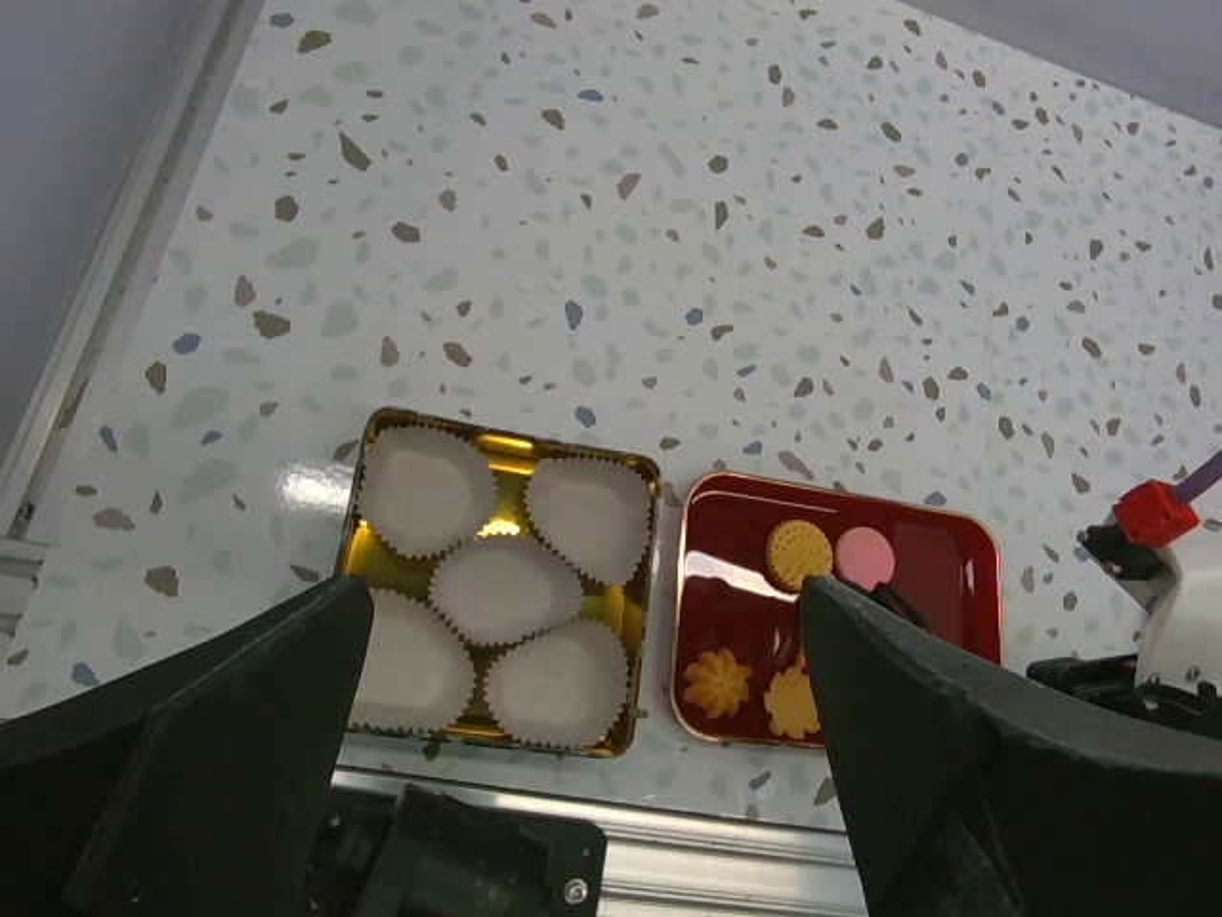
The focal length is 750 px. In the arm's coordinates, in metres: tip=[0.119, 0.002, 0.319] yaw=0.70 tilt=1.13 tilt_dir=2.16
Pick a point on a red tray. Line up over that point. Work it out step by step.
Red tray: at (732, 610)
Where the gripper would land: (479, 640)
Error right in the image ≈ 0.163 m
Error up in the image ≈ 0.022 m
Image right, in the arm's axes = (cos(yaw), sin(yaw)) = (cos(0.70), sin(0.70)) = (0.765, 0.644)
Image up, in the arm's axes = (-sin(yaw), cos(yaw)) = (-0.644, 0.765)
Move = error right × image right + error up × image up = 0.163 × (0.765, 0.644) + 0.022 × (-0.644, 0.765) = (0.111, 0.122) m
Goal = tip + move = (0.119, 0.002) + (0.111, 0.122) = (0.230, 0.124) m
Length of the move = √(0.111² + 0.122²) = 0.165 m
Lined up to begin with (within 0.02 m)? 0.165 ≥ 0.02, so no
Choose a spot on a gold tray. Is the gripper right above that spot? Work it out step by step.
Gold tray: at (621, 606)
Where the gripper would land: (479, 640)
Error right in the image ≈ 0.081 m
Error up in the image ≈ 0.020 m
Image right, in the arm's axes = (cos(yaw), sin(yaw)) = (cos(0.70), sin(0.70)) = (0.765, 0.644)
Image up, in the arm's axes = (-sin(yaw), cos(yaw)) = (-0.644, 0.765)
Move = error right × image right + error up × image up = 0.081 × (0.765, 0.644) + 0.020 × (-0.644, 0.765) = (0.049, 0.067) m
Goal = tip + move = (0.119, 0.002) + (0.049, 0.067) = (0.168, 0.069) m
Length of the move = √(0.049² + 0.067²) = 0.083 m
Lined up (within 0.02 m)? 0.083 ≥ 0.02, so no
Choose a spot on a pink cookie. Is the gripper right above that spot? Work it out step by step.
Pink cookie: at (863, 549)
Where the gripper would land: (479, 640)
Error right in the image ≈ 0.261 m
Error up in the image ≈ 0.066 m
Image right, in the arm's axes = (cos(yaw), sin(yaw)) = (cos(0.70), sin(0.70)) = (0.765, 0.644)
Image up, in the arm's axes = (-sin(yaw), cos(yaw)) = (-0.644, 0.765)
Move = error right × image right + error up × image up = 0.261 × (0.765, 0.644) + 0.066 × (-0.644, 0.765) = (0.157, 0.219) m
Goal = tip + move = (0.119, 0.002) + (0.157, 0.219) = (0.276, 0.221) m
Length of the move = √(0.157² + 0.219²) = 0.269 m
Lined up (within 0.02 m)? 0.269 ≥ 0.02, so no
